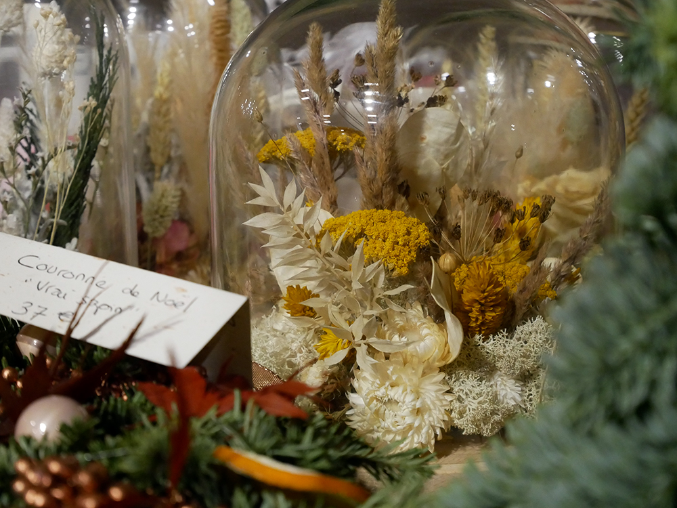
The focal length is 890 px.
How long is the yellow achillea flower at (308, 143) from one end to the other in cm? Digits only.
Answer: 5.3
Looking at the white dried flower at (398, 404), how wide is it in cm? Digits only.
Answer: 4.5
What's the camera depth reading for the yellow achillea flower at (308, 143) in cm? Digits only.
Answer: 43.6
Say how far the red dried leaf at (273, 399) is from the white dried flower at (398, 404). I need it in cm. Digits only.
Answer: 8.4
